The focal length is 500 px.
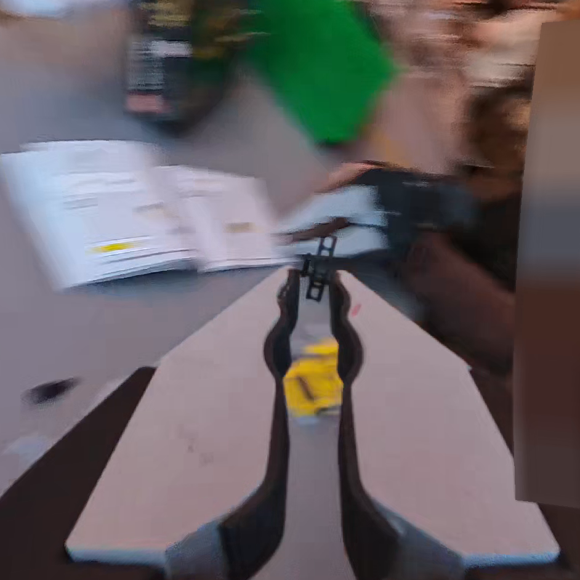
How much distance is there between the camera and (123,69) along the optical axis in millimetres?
476

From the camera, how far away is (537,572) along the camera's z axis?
0.191 ft

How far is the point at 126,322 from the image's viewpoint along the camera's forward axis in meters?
0.340

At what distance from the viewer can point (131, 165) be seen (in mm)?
380

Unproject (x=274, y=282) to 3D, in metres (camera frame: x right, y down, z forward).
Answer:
(-0.004, -0.001, 0.124)

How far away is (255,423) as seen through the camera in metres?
0.082

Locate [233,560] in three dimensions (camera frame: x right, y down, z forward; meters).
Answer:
(-0.008, 0.039, 0.069)

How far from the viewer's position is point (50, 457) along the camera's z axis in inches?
3.05

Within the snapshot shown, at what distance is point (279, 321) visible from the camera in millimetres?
108

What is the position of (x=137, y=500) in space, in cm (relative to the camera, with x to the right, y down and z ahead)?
(-2.1, 3.0, 7.0)

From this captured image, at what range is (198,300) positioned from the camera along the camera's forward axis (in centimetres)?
39.7

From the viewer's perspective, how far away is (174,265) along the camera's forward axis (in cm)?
36.5
